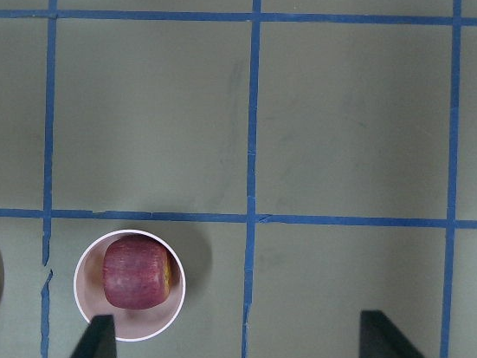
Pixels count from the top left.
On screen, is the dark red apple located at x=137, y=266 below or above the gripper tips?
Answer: Above.
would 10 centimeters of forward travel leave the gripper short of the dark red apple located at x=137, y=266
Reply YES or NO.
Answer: YES.
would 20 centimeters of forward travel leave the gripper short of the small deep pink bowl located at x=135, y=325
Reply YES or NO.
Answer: YES.
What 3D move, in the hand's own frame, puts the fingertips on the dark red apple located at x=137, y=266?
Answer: Left by 3.3 inches, down by 2.3 inches, forward by 9.7 inches.
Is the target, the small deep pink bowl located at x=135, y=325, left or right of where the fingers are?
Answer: Left.
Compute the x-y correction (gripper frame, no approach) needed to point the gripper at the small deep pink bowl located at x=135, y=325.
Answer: Left by 3.6 inches, down by 5.4 inches.
